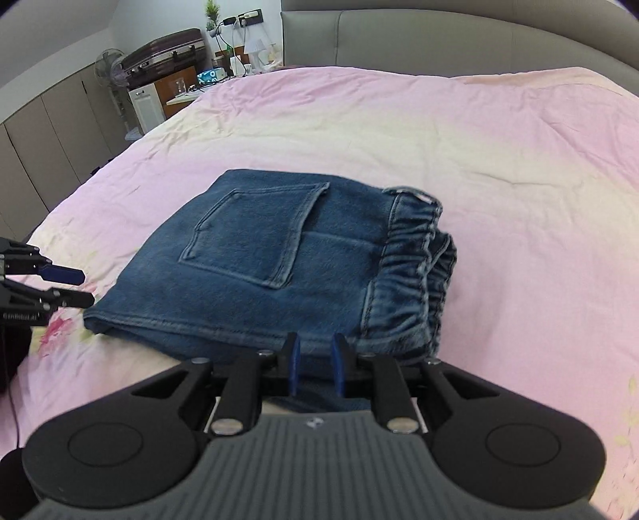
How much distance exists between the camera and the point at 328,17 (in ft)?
2.82

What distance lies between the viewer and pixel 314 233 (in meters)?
0.27

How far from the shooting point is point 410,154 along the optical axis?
407 millimetres

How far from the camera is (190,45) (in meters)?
1.36

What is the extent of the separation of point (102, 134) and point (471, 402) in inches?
135.74

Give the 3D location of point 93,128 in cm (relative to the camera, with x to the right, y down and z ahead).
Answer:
(-224.0, -145.1, 215.2)

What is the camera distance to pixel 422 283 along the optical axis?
20.6cm

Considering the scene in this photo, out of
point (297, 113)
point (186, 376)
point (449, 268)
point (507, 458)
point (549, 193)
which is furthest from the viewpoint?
point (297, 113)

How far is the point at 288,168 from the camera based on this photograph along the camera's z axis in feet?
1.40

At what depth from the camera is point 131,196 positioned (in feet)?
1.60

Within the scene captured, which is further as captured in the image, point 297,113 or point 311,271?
point 297,113

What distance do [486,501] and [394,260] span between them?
19.9 centimetres

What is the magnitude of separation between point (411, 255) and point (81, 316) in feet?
1.33

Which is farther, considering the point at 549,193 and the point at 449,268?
the point at 549,193

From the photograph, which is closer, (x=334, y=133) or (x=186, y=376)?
(x=186, y=376)

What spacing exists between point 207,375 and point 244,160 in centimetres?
45.8

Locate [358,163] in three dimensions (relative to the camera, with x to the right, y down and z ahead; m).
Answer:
(0.062, -0.156, 0.408)

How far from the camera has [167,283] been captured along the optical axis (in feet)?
0.89

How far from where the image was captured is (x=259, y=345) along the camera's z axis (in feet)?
0.68

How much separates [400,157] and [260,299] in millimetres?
306

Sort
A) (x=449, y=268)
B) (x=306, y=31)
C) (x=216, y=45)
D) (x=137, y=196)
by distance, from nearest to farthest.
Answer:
(x=449, y=268) → (x=137, y=196) → (x=306, y=31) → (x=216, y=45)

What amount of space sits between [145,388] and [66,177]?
330.7 centimetres

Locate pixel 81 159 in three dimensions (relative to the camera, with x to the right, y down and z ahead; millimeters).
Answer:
(-2358, -1143, 2182)
